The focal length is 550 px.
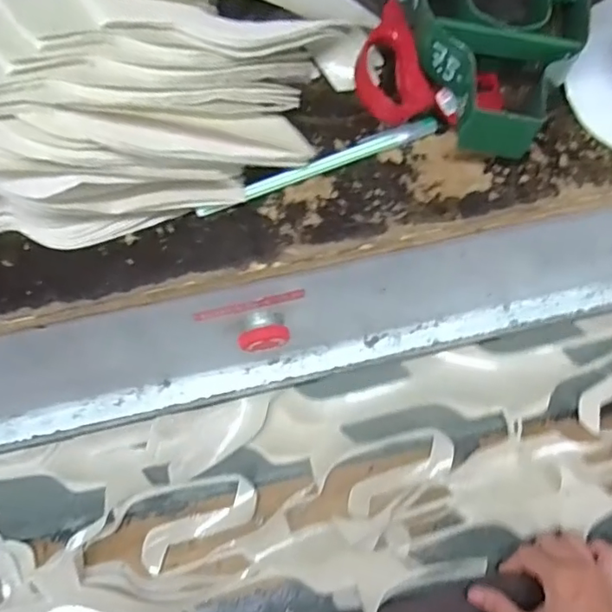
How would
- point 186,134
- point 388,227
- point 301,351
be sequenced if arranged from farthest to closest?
point 301,351, point 388,227, point 186,134

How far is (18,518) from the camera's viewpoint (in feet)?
1.931

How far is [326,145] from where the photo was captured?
36.5cm

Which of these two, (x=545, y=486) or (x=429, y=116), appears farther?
(x=545, y=486)

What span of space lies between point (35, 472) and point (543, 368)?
0.552 m

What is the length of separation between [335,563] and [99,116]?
17.91 inches

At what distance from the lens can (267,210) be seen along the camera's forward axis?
350 millimetres

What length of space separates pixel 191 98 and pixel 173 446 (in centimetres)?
37.0

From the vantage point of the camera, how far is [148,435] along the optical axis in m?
0.586

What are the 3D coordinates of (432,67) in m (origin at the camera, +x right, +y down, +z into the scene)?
(0.078, -0.143, 0.345)

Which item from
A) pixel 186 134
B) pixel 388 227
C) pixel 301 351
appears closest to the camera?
pixel 186 134

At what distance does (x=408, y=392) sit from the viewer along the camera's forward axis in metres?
0.593

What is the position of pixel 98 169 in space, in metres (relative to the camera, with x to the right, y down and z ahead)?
(-0.104, -0.068, 0.300)

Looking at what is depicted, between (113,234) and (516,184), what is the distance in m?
0.248

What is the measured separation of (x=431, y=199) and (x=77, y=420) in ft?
1.294

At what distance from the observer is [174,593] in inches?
22.33

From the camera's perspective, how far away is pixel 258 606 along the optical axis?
1.768ft

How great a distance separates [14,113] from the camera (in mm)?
289

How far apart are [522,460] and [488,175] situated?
1.102ft

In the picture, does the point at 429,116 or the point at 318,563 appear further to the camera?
the point at 318,563

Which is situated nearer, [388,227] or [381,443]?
[388,227]

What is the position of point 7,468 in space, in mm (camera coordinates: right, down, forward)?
(-307, 172, 584)

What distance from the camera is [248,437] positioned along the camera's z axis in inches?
22.58
